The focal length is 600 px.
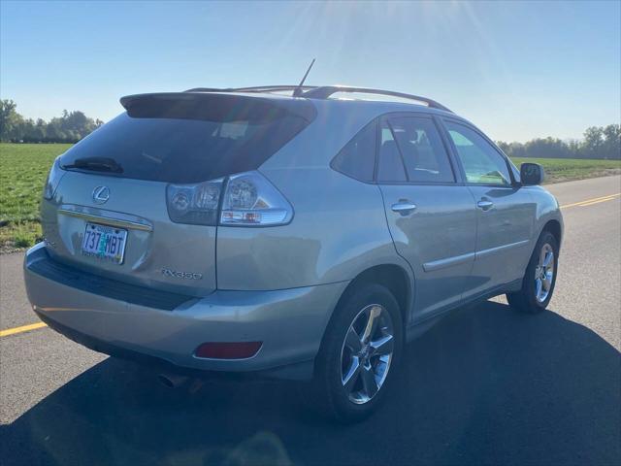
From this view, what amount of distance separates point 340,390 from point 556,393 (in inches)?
61.0

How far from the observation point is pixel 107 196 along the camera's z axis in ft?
9.53

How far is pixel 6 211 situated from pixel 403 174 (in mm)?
9268

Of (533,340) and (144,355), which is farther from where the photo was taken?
(533,340)

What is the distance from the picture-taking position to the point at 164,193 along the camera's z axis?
273 cm

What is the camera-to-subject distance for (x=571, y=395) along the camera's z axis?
377 cm

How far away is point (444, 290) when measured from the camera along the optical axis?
394 centimetres

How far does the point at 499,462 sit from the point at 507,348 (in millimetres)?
1714

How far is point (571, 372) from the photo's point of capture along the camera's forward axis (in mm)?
4141

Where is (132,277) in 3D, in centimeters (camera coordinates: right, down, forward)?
(-83, 21, 281)

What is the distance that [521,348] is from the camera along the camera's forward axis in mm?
4598

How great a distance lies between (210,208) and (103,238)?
2.09ft

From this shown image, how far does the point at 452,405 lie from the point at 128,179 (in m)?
2.25

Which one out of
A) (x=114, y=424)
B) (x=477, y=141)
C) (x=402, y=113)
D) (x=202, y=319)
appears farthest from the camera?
(x=477, y=141)

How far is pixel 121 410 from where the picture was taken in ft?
10.9

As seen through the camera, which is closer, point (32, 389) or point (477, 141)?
point (32, 389)

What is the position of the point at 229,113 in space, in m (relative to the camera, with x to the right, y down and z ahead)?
(-0.41, -0.60, 3.01)

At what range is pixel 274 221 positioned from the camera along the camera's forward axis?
270 cm

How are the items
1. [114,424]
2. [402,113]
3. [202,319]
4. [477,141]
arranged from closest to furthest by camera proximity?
[202,319] → [114,424] → [402,113] → [477,141]

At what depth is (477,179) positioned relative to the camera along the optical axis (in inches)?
173

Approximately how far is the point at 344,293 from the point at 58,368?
202 cm

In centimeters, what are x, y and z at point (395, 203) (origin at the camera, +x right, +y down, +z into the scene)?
(47, -17, 336)
